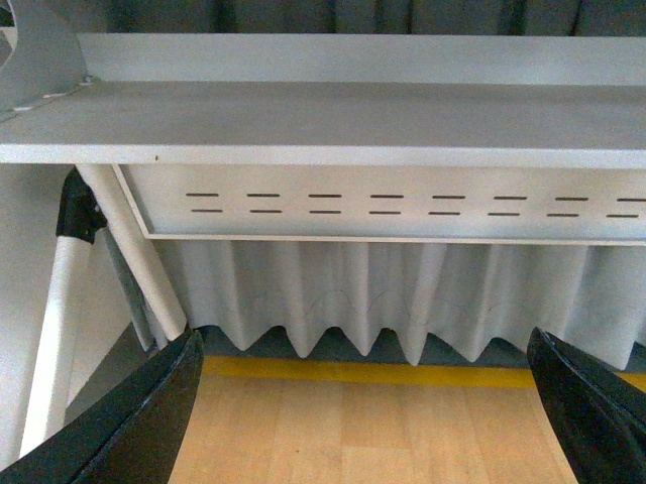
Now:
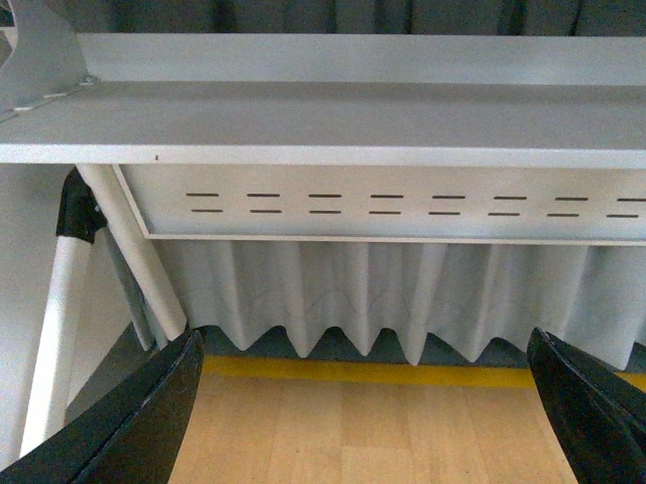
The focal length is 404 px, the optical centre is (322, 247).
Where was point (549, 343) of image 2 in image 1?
on the gripper
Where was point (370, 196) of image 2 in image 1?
[371, 196]
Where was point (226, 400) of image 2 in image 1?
[226, 400]
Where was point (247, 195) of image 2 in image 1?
[247, 195]
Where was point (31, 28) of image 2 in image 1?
[31, 28]
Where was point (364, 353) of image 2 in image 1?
[364, 353]
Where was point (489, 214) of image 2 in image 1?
[488, 214]
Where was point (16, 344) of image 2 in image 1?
[16, 344]
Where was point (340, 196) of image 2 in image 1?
[340, 196]
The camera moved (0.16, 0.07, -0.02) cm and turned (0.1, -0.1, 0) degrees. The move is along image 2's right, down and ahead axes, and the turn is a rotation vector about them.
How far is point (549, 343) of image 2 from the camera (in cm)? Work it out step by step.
Same point in image 1: it moves with the camera, so can't triangulate
Estimated depth ≈ 9.1 cm
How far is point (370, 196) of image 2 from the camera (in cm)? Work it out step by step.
Same point in image 1: (371, 196)
Lens distortion: small
Corrected for the turn = (371, 196) rotated by (-0.1, 0.1, 0) degrees = (372, 197)
Parallax in x = 372 - 370 = 2 px, too small to triangulate
Estimated depth ≈ 56.1 cm
